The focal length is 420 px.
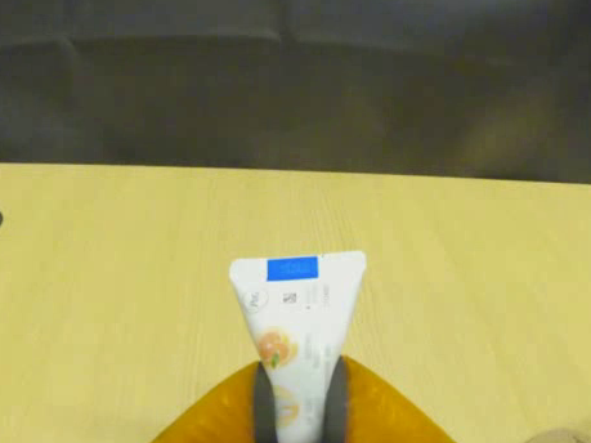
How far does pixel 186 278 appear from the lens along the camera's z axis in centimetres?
36.1

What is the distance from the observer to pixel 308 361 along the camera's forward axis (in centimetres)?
12.7

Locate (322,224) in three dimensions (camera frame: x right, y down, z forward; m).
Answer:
(0.030, 0.004, 0.452)

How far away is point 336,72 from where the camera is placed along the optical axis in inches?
19.85

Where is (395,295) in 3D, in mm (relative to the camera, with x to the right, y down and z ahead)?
(94, 80, 370)

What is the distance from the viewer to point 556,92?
510 mm

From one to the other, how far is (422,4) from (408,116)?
0.182 m

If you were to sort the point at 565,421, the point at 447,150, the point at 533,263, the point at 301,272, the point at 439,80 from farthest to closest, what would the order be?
the point at 447,150, the point at 439,80, the point at 533,263, the point at 565,421, the point at 301,272

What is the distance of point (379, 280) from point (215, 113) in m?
0.335

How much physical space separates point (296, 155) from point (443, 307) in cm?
32.3

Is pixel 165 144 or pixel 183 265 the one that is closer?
pixel 183 265

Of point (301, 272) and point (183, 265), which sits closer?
point (301, 272)

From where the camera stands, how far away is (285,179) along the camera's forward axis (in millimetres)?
528

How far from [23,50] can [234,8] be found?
0.330m

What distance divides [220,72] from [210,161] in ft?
0.485

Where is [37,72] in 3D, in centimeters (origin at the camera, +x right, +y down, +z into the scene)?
(-38.5, -24.2, 47.9)

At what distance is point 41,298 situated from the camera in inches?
12.22

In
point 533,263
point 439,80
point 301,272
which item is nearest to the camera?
point 301,272

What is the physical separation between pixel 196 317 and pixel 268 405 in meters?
0.224

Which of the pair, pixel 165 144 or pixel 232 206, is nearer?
pixel 232 206

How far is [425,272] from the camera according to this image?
0.401 meters

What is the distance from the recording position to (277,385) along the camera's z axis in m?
0.124

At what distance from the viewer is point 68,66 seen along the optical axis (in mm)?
480
